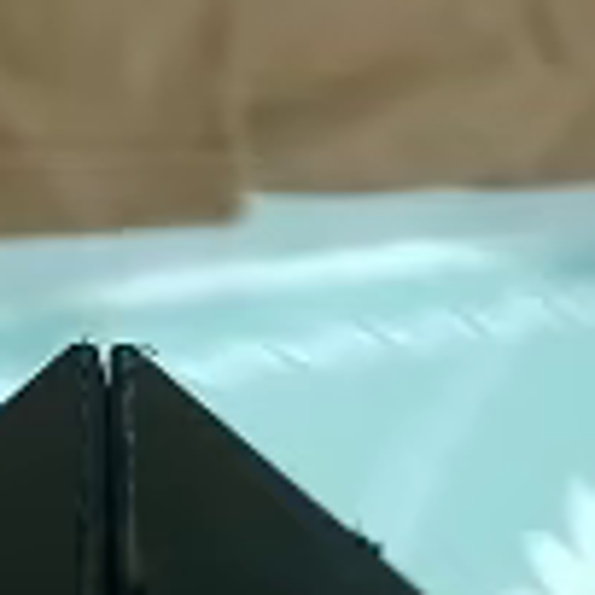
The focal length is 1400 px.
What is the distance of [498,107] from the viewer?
41.3 cm

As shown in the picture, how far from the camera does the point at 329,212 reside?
14.82 inches

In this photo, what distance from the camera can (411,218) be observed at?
0.395 m

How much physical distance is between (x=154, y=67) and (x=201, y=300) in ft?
0.195

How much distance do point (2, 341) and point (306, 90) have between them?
0.353 ft

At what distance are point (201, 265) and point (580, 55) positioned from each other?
6.00 inches

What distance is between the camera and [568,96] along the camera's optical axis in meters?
0.432

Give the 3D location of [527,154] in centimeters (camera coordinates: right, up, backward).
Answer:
(6.8, 4.2, -42.2)

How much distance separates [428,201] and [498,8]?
62mm

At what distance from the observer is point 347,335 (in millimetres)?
383

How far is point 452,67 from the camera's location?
1.314 ft

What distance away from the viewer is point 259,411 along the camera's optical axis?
36.6 cm

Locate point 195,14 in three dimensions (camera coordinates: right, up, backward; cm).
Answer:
(-2.5, 7.0, -34.4)

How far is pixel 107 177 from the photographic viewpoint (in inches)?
13.06

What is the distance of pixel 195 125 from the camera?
1.137 feet

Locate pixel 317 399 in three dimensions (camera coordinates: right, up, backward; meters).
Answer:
(0.005, -0.027, -0.377)

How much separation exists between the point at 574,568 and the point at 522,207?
0.112 meters

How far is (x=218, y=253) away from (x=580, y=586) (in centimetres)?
17.1
